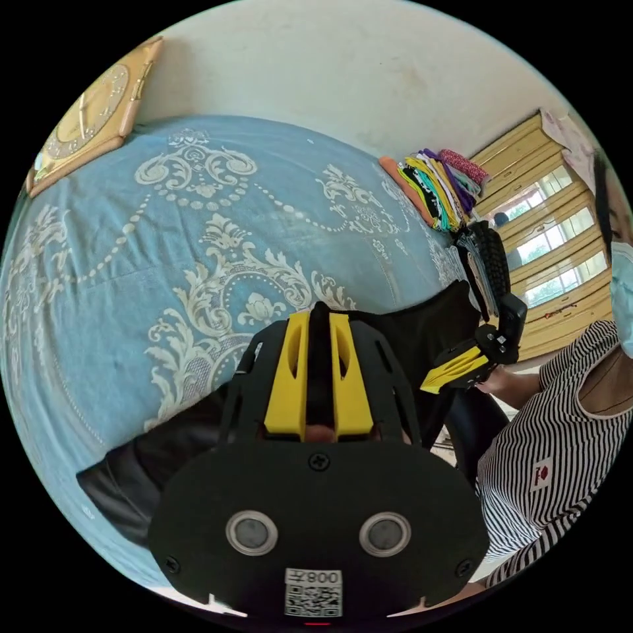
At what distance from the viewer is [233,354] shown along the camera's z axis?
0.655 ft

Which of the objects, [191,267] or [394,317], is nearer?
[191,267]

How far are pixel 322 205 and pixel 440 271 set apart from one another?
0.523 metres

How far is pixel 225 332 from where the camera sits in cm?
20.2

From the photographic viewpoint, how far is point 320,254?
31.4 centimetres

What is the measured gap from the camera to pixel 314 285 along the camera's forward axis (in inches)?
11.28

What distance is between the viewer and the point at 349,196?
436mm

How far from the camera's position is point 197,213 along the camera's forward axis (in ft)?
0.716

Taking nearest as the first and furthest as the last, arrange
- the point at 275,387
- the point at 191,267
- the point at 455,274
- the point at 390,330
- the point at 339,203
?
the point at 275,387
the point at 191,267
the point at 390,330
the point at 339,203
the point at 455,274

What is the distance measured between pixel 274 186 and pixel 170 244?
23.5 cm

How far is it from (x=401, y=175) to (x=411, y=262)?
1.935 ft

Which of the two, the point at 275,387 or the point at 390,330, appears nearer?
the point at 275,387

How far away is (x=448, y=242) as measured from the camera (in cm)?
83.0

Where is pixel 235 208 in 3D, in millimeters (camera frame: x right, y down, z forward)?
(-138, -187, 254)

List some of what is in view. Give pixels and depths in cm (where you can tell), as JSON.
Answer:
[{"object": "yellow cabinet", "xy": [548, 231]}, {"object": "black pants", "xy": [409, 330], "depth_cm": 34.1}, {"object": "blue patterned bed", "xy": [198, 217], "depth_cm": 21.8}]

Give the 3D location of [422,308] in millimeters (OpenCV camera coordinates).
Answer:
(243, -33, 403)

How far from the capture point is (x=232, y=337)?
20.5cm

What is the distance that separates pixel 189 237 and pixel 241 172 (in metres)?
0.198
